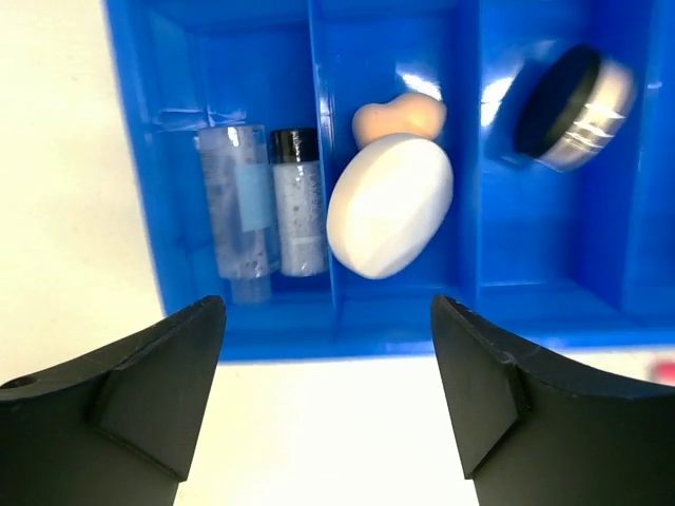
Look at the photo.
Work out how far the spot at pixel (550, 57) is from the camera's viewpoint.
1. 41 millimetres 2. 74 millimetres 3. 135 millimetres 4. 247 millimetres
4
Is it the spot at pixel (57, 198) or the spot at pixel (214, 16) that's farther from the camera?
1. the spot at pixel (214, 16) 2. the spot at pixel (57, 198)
2
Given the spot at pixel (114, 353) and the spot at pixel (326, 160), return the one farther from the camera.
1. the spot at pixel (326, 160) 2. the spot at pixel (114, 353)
1
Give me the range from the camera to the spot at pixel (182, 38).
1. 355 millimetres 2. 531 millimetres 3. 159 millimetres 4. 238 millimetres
4
